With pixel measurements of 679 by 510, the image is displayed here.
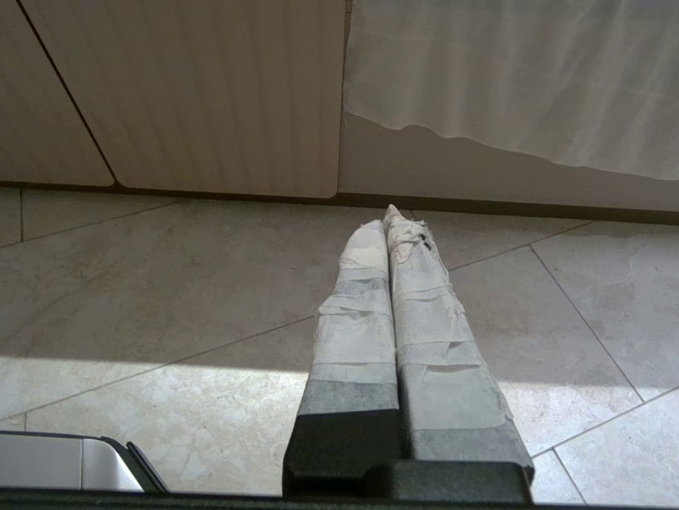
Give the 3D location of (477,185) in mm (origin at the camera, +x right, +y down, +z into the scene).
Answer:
(268, -135, 867)

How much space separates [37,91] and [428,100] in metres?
0.612

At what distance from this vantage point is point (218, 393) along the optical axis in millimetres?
722

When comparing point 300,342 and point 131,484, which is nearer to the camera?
point 131,484

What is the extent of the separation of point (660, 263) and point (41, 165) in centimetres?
122.6

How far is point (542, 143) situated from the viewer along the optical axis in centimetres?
74.8

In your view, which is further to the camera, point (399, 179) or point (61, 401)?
point (399, 179)

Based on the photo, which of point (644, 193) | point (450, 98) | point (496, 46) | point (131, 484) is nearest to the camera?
point (131, 484)

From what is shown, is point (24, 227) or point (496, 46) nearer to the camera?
point (496, 46)

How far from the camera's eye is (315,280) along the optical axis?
846mm

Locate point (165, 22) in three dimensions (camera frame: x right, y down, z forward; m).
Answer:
(-0.233, -0.311, 0.606)

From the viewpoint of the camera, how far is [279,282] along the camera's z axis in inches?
33.16

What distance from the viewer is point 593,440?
695 mm

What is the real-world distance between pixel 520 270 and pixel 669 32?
1.452 ft

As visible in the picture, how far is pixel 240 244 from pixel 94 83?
35.9 centimetres

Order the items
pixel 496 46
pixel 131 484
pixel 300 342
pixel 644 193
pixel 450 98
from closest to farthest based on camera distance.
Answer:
1. pixel 131 484
2. pixel 496 46
3. pixel 450 98
4. pixel 300 342
5. pixel 644 193

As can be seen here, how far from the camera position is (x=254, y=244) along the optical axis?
890 mm

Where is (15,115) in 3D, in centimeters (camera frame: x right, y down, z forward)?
(-53.6, -23.2, 75.2)

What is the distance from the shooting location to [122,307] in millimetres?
804

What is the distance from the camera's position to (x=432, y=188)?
34.55 inches

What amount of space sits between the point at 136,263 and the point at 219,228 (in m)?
0.167

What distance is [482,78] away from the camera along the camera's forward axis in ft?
2.171

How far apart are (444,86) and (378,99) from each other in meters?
0.101
